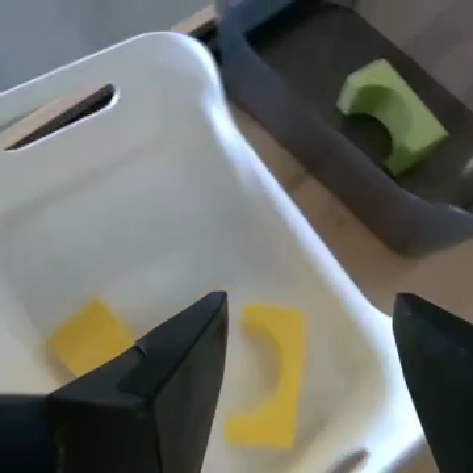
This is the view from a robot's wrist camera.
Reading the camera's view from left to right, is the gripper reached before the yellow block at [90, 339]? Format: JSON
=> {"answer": "no"}
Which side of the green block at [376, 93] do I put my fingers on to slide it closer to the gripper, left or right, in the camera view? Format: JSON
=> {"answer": "right"}
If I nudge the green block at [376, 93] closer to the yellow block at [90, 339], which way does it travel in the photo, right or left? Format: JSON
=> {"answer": "left"}
